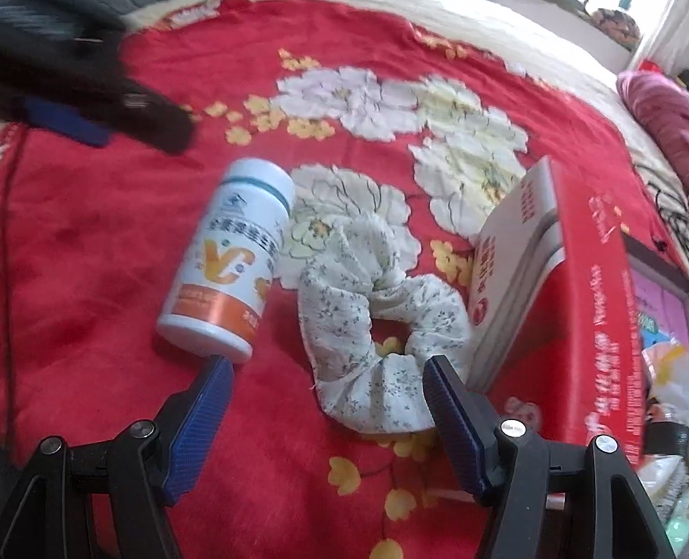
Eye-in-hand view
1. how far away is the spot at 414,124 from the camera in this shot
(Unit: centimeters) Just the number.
31.3
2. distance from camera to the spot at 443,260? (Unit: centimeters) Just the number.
21.7
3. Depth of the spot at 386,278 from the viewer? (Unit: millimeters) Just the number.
167
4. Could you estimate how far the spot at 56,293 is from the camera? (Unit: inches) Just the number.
6.1
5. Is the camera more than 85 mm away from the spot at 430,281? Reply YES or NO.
YES
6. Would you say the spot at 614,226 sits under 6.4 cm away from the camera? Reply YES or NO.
NO
